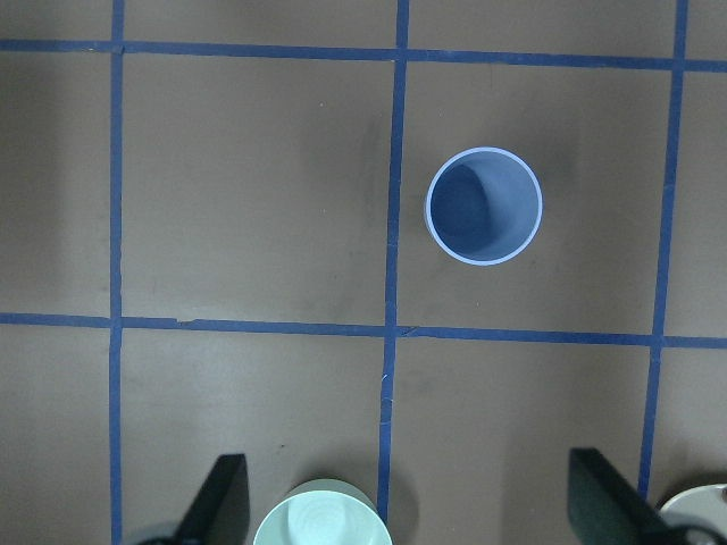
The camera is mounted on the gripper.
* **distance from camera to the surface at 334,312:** 18.4 inches
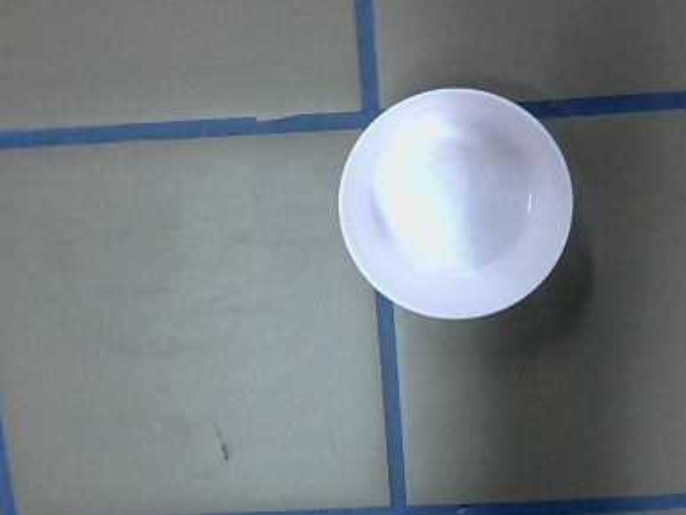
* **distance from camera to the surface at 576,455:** 19.4 inches
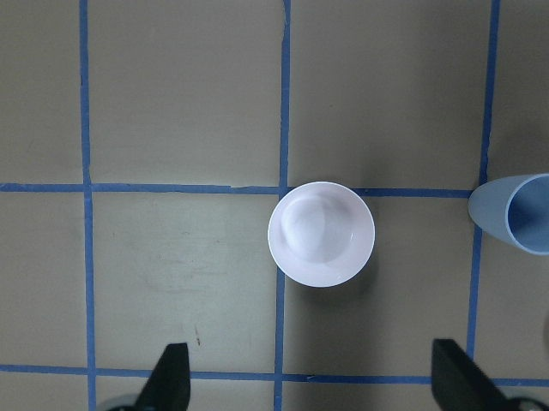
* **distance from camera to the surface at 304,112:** 18.7 inches
